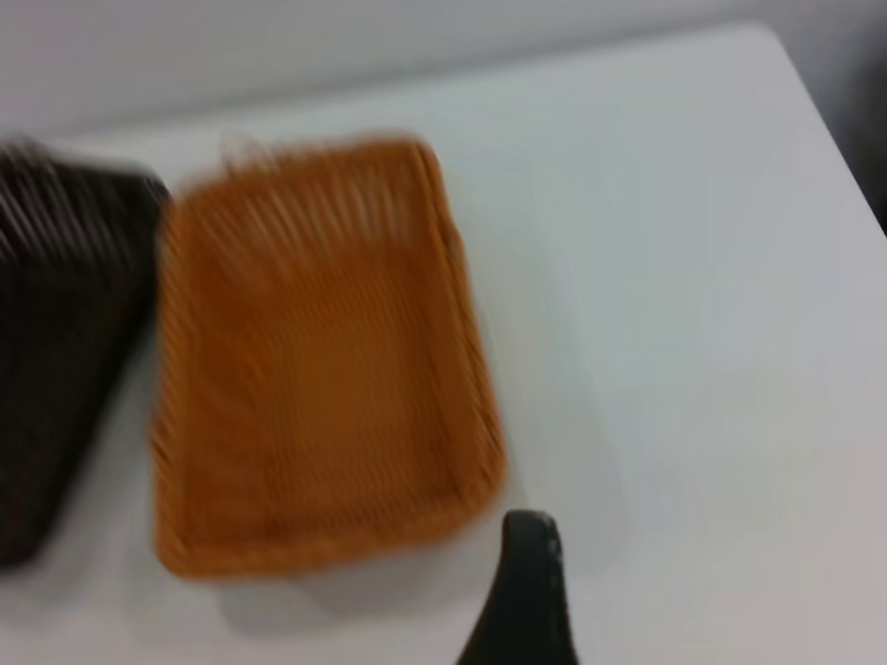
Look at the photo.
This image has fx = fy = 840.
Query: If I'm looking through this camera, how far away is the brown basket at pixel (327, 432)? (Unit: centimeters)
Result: About 57.0cm from the camera.
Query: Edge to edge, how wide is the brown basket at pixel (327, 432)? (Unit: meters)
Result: Approximately 0.192m.
